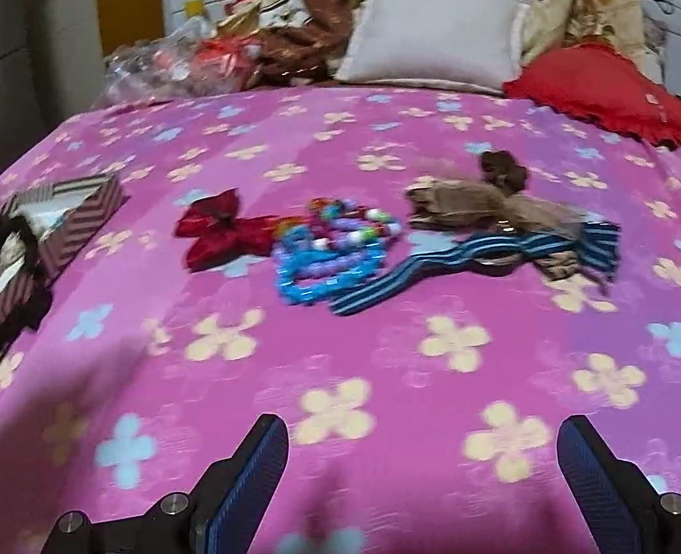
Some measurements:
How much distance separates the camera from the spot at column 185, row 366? It's about 0.22 m away.
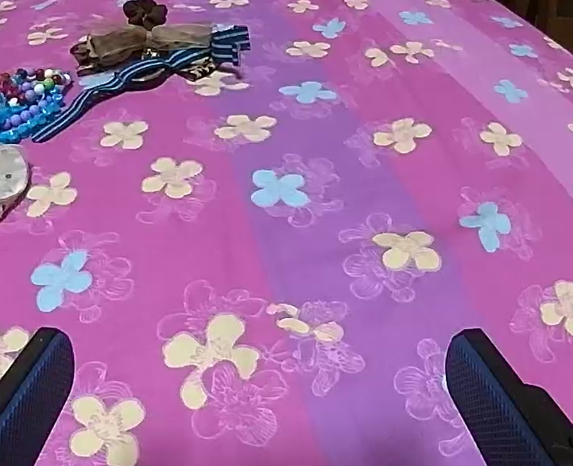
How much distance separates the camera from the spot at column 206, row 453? It's about 0.20 m away.
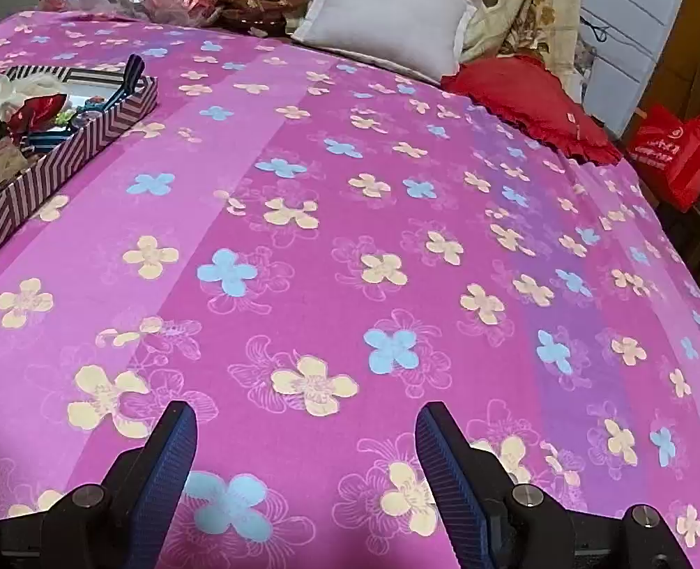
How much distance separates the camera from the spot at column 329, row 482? It's about 0.19 m away.
